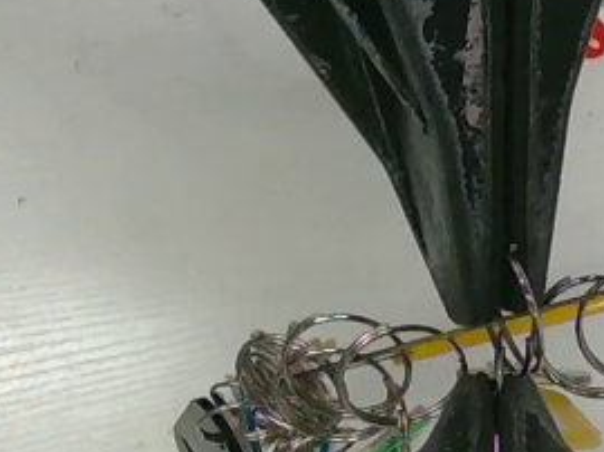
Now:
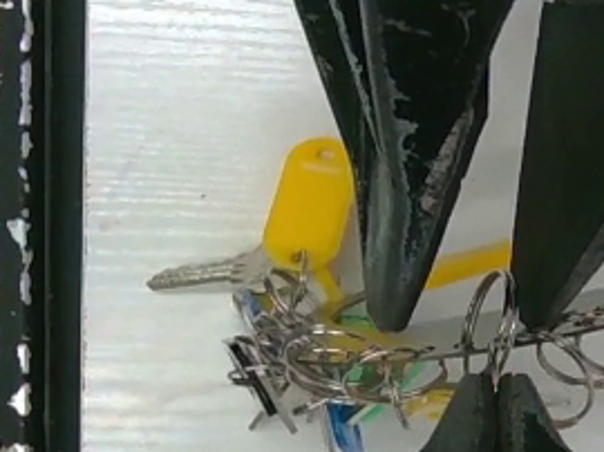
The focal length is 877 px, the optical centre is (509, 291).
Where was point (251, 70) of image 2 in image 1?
[95, 381]
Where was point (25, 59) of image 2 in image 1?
out of view
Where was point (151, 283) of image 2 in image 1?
out of view
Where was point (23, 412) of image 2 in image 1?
out of view
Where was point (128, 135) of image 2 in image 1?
out of view
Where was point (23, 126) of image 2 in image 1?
out of view
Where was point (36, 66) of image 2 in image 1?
out of view
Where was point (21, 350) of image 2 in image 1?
out of view
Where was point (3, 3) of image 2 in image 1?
out of view
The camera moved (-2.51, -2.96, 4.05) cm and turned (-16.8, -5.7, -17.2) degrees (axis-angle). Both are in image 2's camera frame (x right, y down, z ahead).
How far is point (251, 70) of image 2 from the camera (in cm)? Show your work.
Match in image 1: (95, 381)
Lens distortion: small
With the camera's turn undone = (95, 381) rotated by (16.8, 5.7, 17.2) degrees = (216, 13)
Parallax in y = 13 − 70 = -57 px
Pixels from centre = 13 − 291 = -278 px
Depth = (focal length × move down − pixels from centre × move ahead) ÷ parallax = (877 × (-2.96) − (-278) × 4.05) ÷ (-57) = (-2595.92 − (-1125.9)) ÷ (-57) = -1470.02 ÷ (-57) = 25.8 cm
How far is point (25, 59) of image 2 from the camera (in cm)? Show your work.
Match in image 1: out of view, so can't triangulate
Depth by eye ≈ 24.8 cm
